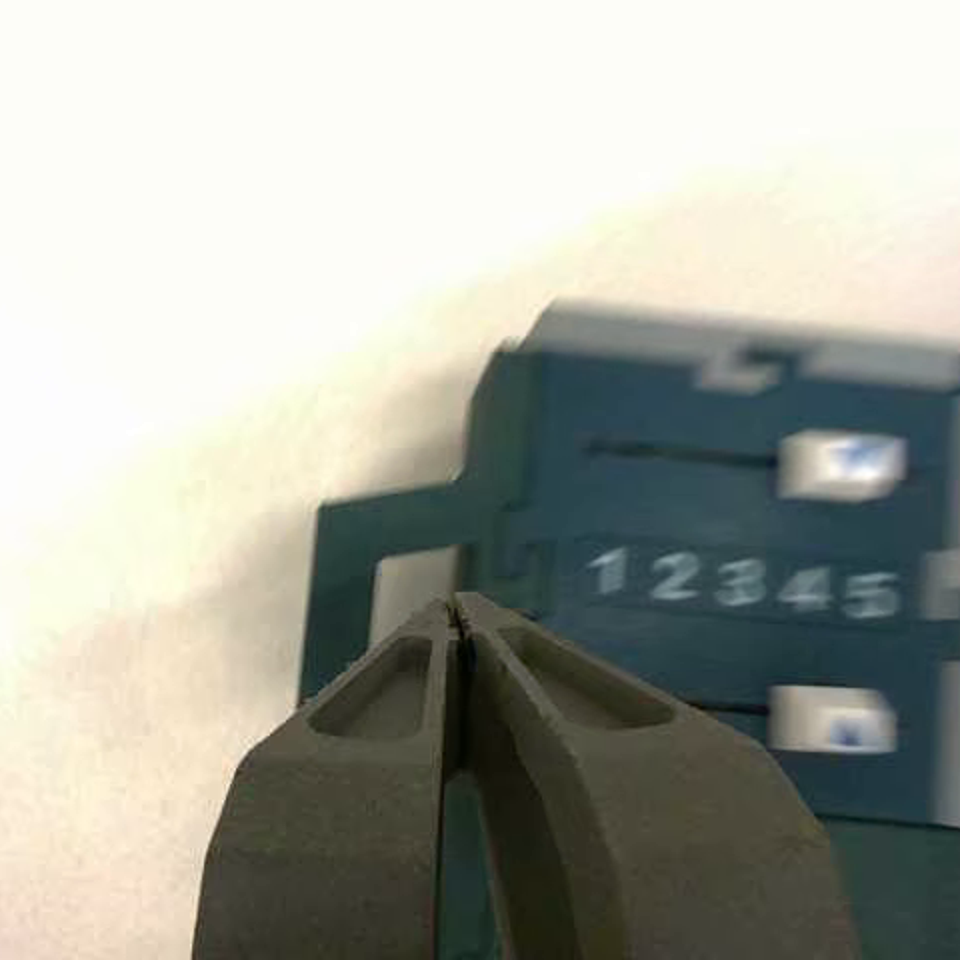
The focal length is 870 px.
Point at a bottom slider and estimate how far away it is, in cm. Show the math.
Location: (829, 721)
Opposite edges: (769, 721), (895, 721)
Apparent span = 895 − 769 = 126 px
Physical span ≈ 3.0 cm
Distance from the camera = focal length × physical span / apparent span = 870 × 3.0 / 126 = 20.7 cm
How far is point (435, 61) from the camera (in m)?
0.307
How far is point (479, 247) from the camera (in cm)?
30.0
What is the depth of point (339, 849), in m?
0.070
